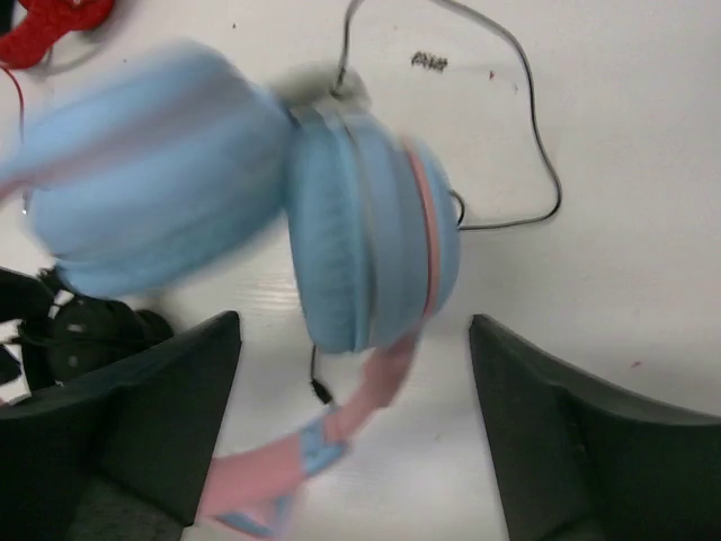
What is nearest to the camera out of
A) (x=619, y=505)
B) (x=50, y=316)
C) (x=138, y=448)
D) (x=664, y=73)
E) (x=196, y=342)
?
(x=619, y=505)

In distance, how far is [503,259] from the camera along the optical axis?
0.302 metres

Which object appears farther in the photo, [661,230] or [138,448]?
[661,230]

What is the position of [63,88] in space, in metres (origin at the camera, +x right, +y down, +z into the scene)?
(-0.313, -0.182, 0.446)

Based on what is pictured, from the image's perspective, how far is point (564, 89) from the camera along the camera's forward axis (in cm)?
30.5

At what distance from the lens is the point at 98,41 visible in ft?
1.443

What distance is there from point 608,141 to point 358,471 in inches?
11.17

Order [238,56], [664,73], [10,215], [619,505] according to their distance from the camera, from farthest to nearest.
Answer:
[10,215]
[238,56]
[664,73]
[619,505]

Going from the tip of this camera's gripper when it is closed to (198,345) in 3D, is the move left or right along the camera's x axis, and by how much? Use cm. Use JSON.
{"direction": "left", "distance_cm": 4.0}

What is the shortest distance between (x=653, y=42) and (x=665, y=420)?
325 millimetres

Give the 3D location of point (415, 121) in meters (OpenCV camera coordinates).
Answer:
(0.034, -0.110, 0.334)

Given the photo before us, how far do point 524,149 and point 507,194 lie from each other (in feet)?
0.112

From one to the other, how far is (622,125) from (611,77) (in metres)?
0.036

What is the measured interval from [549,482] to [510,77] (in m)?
0.301

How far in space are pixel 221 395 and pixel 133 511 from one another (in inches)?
1.92

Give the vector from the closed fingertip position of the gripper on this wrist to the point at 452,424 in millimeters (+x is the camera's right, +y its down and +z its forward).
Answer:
(61, 87, 149)

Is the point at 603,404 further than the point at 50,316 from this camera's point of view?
No

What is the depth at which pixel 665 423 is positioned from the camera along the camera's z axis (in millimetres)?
56

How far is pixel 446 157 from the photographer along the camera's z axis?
0.323m

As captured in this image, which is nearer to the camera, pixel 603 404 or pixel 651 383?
pixel 603 404

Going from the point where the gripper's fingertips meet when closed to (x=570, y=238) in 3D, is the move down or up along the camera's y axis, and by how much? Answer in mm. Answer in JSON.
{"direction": "up", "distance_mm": 38}

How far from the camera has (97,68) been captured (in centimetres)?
43.6

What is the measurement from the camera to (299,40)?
1.223ft

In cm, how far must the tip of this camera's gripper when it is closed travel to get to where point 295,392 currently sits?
20.5

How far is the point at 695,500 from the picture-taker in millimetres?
51

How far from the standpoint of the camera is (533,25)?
317 mm

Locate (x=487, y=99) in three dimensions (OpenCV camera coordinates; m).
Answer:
(0.085, -0.122, 0.320)
